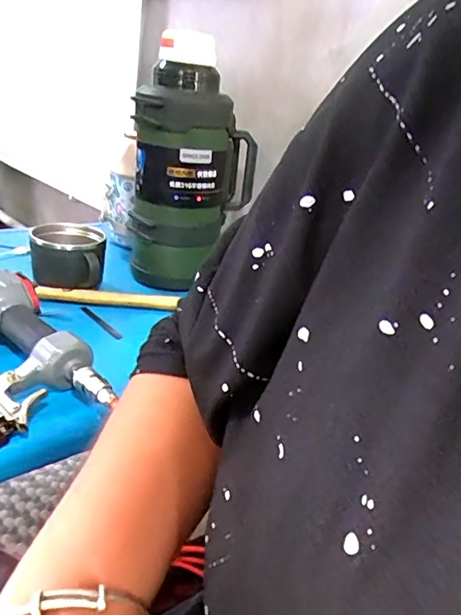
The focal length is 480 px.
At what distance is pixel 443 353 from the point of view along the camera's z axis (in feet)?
0.48

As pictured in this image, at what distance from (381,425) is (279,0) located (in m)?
0.81

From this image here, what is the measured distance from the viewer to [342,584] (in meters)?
0.13

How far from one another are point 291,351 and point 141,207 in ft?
1.84

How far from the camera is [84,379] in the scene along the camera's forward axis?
0.44 meters

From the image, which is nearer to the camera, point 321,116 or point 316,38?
point 321,116

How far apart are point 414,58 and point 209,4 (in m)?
0.80

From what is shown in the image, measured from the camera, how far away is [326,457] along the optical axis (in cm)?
16.0

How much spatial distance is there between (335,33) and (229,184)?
0.27 m

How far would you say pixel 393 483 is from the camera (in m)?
0.14

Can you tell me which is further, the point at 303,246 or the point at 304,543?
the point at 303,246

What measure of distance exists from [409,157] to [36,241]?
0.60 m

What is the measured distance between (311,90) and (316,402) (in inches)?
25.40

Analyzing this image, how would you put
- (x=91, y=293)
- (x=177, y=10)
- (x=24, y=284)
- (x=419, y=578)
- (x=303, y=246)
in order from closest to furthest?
(x=419, y=578), (x=303, y=246), (x=24, y=284), (x=91, y=293), (x=177, y=10)

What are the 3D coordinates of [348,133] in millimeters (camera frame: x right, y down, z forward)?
(51, -75, 207)

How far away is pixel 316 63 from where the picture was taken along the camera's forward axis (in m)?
0.71

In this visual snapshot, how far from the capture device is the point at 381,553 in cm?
13.1

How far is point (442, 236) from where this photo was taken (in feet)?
0.52

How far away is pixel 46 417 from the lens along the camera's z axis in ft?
1.43

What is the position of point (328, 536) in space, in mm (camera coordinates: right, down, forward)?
(30, 70, 145)

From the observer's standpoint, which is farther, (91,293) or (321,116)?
(91,293)

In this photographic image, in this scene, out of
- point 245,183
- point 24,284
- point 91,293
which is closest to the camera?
point 24,284

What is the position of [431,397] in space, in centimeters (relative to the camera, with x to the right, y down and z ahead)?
(6.0, 2.7, 14.2)
